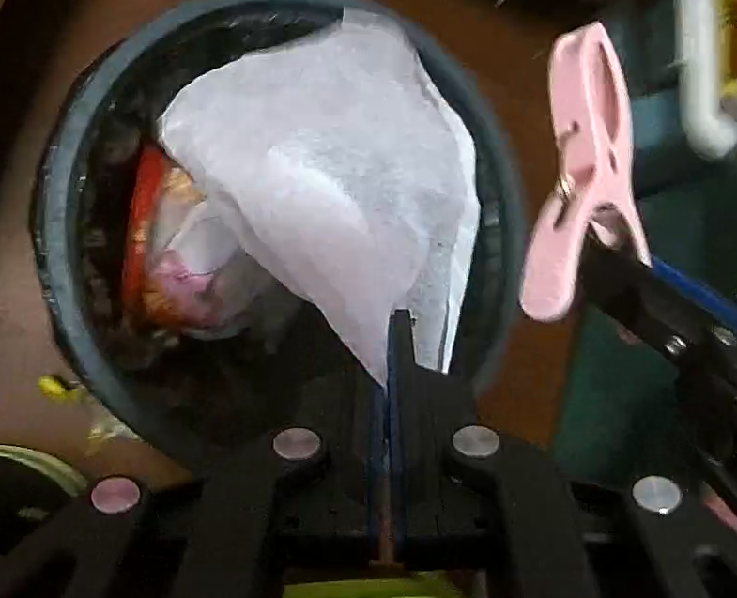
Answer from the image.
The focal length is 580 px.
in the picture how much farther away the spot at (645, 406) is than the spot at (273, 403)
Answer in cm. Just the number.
24.0
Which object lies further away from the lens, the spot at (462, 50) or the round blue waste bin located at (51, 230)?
spot at (462, 50)
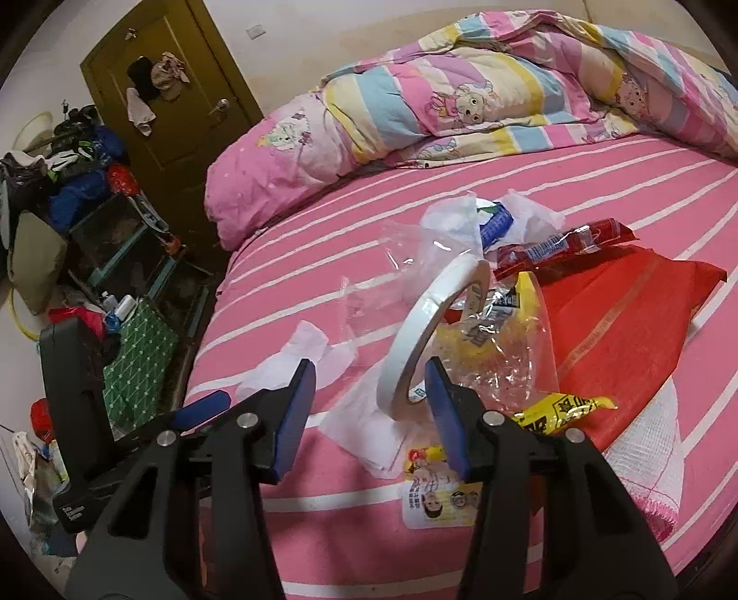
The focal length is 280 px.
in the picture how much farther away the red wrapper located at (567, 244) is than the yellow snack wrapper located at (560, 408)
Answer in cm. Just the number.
6.3
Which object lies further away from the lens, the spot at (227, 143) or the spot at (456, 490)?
spot at (227, 143)
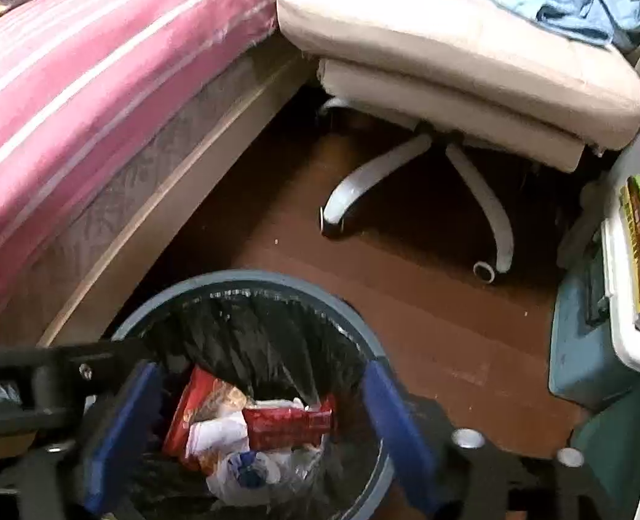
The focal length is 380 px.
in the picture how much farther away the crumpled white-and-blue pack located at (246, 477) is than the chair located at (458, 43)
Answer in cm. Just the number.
10.2
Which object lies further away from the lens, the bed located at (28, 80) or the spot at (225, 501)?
spot at (225, 501)
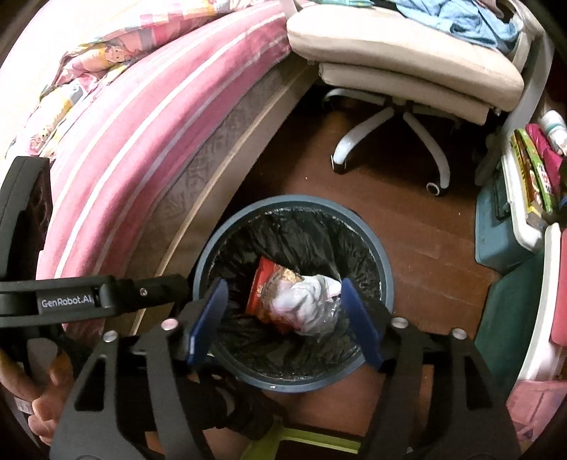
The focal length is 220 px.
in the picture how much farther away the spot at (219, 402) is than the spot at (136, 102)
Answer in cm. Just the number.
6.0
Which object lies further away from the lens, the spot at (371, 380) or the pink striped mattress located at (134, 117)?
spot at (371, 380)
